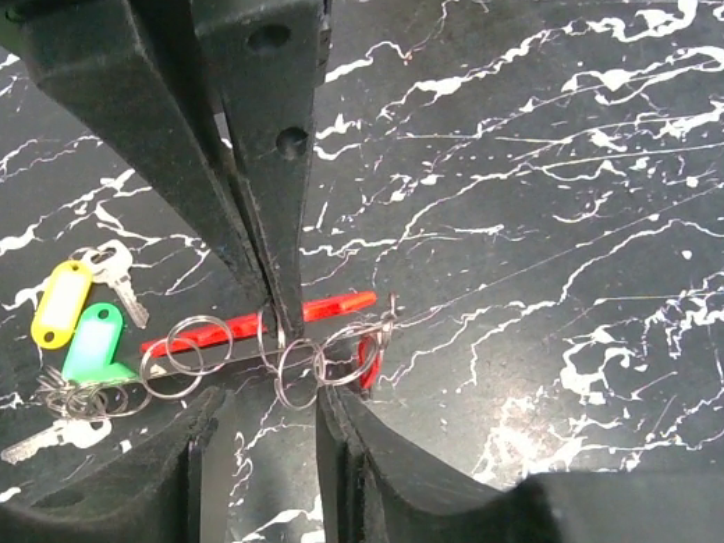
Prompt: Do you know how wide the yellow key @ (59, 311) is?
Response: 2.1 centimetres

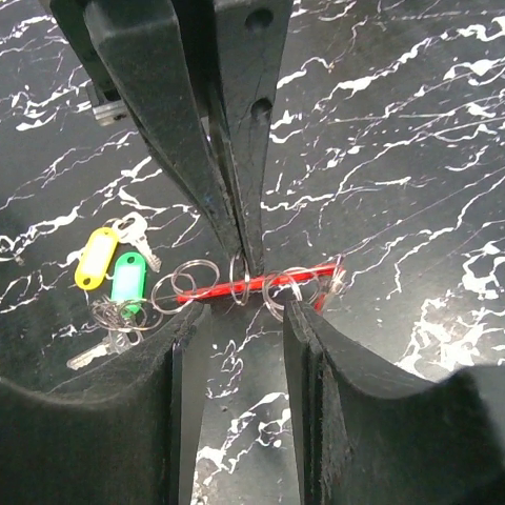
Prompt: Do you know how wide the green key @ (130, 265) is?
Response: 2.2 centimetres

